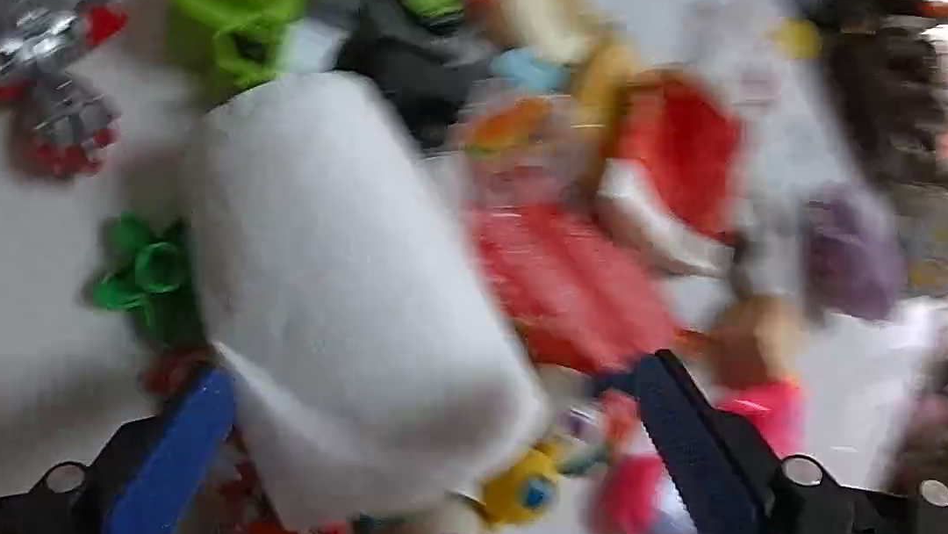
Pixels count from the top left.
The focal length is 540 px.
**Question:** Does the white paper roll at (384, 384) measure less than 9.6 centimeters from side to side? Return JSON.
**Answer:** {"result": true}

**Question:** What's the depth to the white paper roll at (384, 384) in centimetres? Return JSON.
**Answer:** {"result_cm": 11.1}

